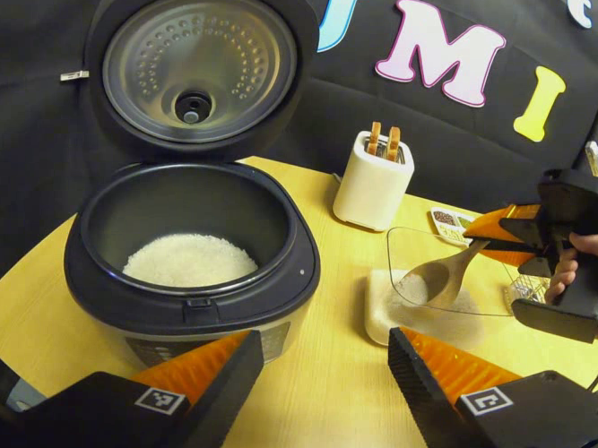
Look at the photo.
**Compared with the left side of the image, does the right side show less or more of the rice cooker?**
Less.

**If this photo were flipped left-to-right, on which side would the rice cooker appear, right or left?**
Right.

